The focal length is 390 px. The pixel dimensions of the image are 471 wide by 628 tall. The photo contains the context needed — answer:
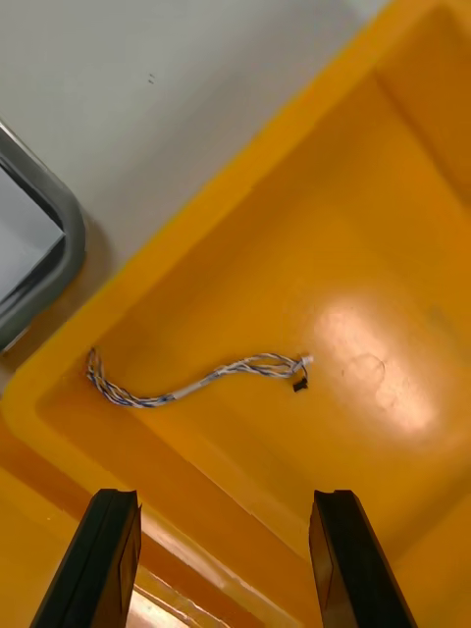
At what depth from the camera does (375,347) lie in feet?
0.913

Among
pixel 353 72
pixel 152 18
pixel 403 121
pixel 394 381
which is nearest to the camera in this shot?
pixel 353 72

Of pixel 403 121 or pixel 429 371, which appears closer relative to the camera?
pixel 403 121

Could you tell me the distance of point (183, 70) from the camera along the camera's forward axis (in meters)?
0.225

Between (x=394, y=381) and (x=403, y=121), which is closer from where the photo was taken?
(x=403, y=121)

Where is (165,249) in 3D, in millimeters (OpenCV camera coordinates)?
(-29, -30, 181)

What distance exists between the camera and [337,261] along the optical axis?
262 millimetres

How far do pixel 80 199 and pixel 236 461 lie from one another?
207 millimetres

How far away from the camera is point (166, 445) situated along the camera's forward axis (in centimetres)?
27.1

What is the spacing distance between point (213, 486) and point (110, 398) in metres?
0.100

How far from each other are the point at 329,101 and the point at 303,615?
0.309 metres

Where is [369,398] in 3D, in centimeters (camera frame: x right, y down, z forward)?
(10.5, 6.3, 28.6)

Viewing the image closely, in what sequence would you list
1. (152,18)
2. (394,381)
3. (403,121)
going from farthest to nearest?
(394,381)
(403,121)
(152,18)

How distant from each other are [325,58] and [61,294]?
212mm

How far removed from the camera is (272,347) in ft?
0.878

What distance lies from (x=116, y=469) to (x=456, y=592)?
0.311 m

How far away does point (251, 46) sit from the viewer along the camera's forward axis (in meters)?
0.227

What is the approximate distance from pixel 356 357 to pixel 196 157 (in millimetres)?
174

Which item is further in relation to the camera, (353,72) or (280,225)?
(280,225)

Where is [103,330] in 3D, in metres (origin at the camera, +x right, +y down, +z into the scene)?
(-0.059, 0.008, 0.185)

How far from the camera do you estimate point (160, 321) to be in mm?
254

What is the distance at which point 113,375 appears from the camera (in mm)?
257

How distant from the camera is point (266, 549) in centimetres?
27.7
